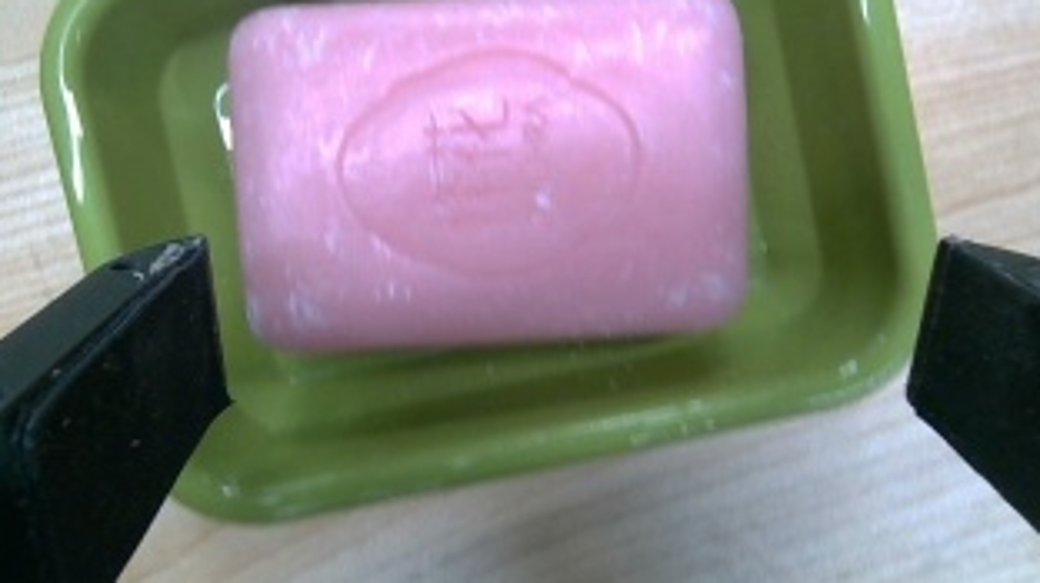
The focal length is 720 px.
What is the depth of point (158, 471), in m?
0.074
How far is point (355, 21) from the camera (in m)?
0.103
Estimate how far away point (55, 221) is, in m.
0.146
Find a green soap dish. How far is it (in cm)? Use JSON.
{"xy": [495, 404], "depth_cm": 12.2}
